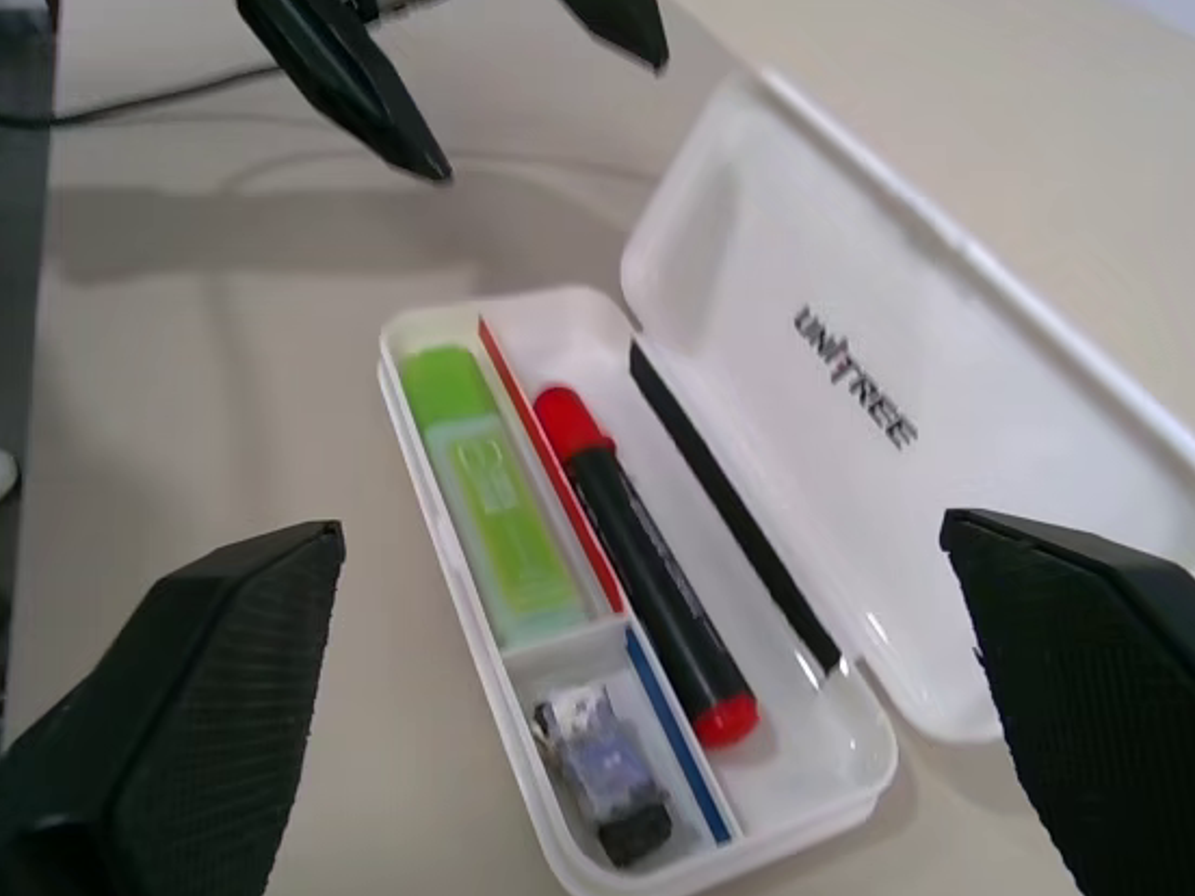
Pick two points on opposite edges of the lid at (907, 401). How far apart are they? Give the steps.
Real span ≈ 9.8 cm
Endpoints: (778, 547), (1018, 279)
Apparent span = √((1018 − 778)² + (547 − 279)²) = 360 px
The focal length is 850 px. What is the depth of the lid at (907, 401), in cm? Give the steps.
Distance from the camera = focal length × real span / apparent span = 850 × 9.8 / 360 = 23.1 cm
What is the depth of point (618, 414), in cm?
29.6
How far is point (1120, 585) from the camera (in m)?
0.07
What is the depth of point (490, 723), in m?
0.23
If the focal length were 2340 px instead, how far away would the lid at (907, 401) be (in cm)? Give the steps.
Distance from the camera = focal length × real span / apparent span = 2340 × 9.8 / 360 = 63.7 cm
